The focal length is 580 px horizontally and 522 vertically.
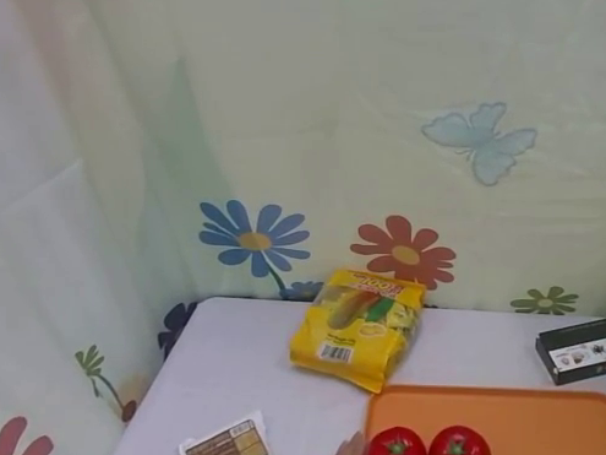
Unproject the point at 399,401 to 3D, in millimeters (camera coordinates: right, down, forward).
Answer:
(122, 237, 734)

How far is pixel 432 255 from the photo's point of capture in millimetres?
779

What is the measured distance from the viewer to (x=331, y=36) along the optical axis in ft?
1.845

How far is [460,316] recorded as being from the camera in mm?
829

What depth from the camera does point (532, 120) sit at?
57.4cm

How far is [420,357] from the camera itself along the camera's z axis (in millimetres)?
790

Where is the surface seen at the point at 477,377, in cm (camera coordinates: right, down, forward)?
(22.7, 21.7, 74.9)

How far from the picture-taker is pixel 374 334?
0.755 m

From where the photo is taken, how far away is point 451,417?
701 millimetres

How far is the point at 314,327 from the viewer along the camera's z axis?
2.584ft

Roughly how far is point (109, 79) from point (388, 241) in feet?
1.319

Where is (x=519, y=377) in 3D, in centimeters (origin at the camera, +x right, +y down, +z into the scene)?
(28.0, 21.6, 73.6)

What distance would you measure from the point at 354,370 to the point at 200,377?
20.3 cm

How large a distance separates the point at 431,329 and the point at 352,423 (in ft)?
0.602

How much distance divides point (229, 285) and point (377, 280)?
0.770 ft

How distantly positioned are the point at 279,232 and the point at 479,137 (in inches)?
12.69

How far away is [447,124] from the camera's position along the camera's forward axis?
0.606m
